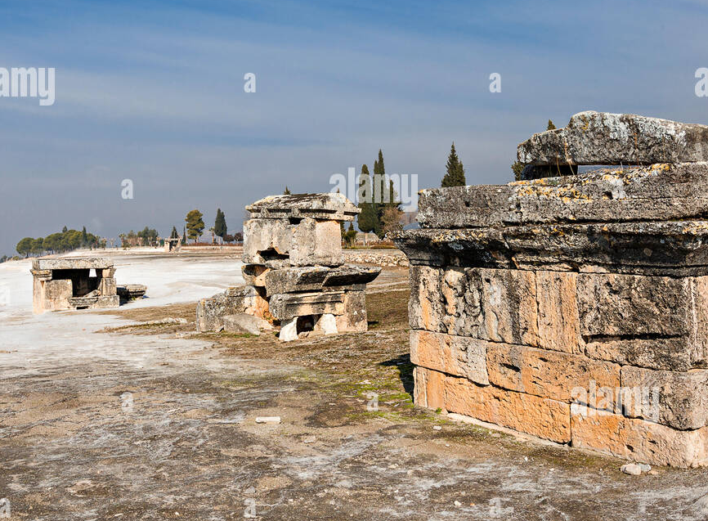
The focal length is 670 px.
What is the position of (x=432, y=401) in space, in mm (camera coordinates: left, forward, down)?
(-694, 6007, 1249)

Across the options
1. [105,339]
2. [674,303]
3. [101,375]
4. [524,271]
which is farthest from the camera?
[105,339]

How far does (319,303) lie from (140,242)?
162ft

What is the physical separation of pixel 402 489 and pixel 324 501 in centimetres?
49

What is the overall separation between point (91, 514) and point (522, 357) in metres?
3.09

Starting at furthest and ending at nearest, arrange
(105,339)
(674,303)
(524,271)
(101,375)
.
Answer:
(105,339) → (101,375) → (524,271) → (674,303)

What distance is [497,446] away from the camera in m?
4.92

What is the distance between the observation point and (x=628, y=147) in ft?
15.9

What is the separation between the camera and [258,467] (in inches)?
181

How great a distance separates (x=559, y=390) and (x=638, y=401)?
2.04 ft

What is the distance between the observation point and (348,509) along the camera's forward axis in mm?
3772

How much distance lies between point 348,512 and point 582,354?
203 cm

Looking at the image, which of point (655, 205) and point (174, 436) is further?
point (174, 436)

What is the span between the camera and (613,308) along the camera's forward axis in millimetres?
4503

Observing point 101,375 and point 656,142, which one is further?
point 101,375

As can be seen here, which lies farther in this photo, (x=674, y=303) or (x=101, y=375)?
(x=101, y=375)

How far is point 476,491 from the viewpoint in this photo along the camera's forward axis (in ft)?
13.1

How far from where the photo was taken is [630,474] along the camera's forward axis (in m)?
4.15

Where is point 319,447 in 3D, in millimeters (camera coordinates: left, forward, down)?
(254, 5035, 1375)

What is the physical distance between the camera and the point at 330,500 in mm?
3918

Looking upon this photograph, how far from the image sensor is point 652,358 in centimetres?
429

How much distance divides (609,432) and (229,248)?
4637cm

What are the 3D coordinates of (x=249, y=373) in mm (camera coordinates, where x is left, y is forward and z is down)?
(1273, 8352, 1375)
